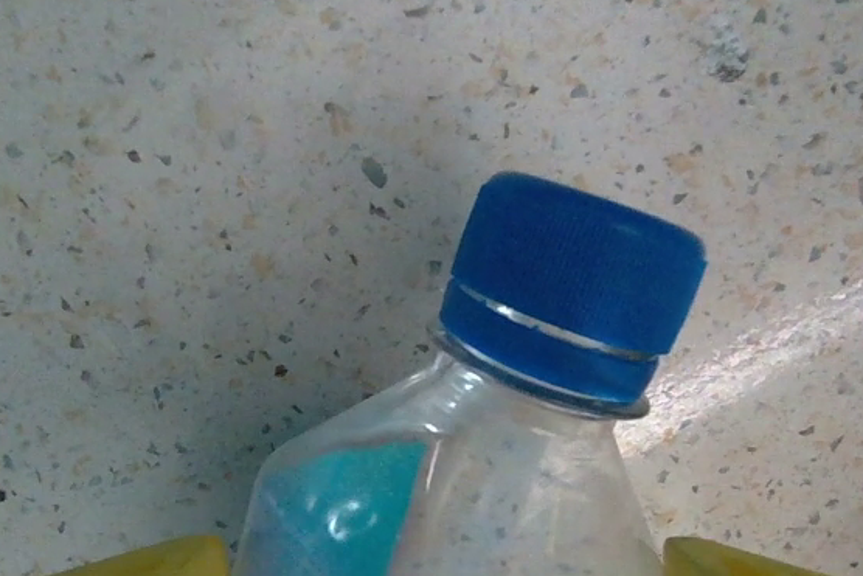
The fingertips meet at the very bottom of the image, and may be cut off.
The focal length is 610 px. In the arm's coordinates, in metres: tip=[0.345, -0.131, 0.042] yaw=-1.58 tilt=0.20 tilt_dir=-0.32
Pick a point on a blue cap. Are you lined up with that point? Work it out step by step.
Blue cap: pixel (573, 288)
Going straight down, the gripper lands at: (429, 471)
Error right in the image ≈ 0.019 m
Error up in the image ≈ 0.044 m
Image right, in the arm's axes = (cos(yaw), sin(yaw)) = (cos(-1.58), sin(-1.58)) = (-0.009, -1.000)
Image up, in the arm's axes = (-sin(yaw), cos(yaw)) = (1.000, -0.009)
Move = error right × image right + error up × image up = 0.019 × (-0.009, -1.000) + 0.044 × (1.000, -0.009) = (0.044, -0.019) m
Goal = tip + move = (0.345, -0.131) + (0.044, -0.019) = (0.389, -0.150) m
Distance to move = √(0.044² + (-0.019)²) = 0.048 m
Lined up (within 0.02 m)? 0.048 ≥ 0.02, so no
